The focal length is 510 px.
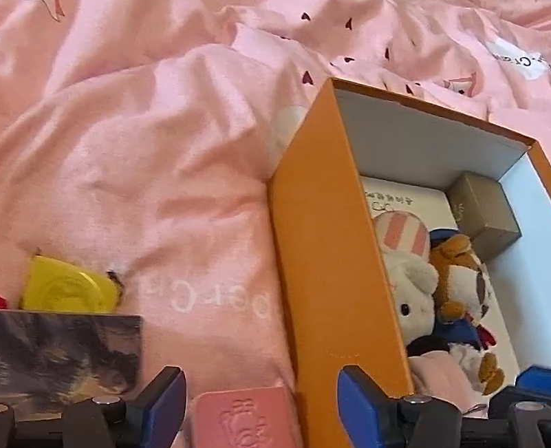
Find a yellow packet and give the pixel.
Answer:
(69,287)

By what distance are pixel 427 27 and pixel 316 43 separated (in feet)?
0.723

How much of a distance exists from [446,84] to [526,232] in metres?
0.252

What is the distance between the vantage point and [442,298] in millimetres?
343

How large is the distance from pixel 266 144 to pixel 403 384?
0.761ft

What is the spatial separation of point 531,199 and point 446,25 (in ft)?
1.462

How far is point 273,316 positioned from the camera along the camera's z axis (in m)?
0.327

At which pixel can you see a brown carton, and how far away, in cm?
[483, 208], 41.3 cm

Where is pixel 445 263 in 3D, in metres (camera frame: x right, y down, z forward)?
(0.122, 0.027, 0.355)

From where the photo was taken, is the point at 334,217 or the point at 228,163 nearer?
the point at 334,217

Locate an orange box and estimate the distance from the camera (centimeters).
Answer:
(333, 270), 29.3 centimeters

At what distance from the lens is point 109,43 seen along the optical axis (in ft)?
1.228

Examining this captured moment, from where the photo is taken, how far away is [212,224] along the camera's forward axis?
345mm

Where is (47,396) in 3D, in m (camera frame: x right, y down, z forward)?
(-0.106, 0.078, 0.212)

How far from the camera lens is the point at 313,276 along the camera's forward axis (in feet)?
1.045

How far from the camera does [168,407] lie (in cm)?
12.1

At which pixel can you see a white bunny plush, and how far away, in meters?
(409, 278), 0.318 meters

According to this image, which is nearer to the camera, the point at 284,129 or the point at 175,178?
the point at 175,178

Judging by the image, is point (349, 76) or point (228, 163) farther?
point (349, 76)

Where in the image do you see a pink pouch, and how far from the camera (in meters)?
(439, 371), 0.266 meters

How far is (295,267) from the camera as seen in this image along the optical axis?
34.4 cm

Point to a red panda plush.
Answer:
(463, 289)

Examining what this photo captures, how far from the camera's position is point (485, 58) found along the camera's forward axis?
27.46 inches
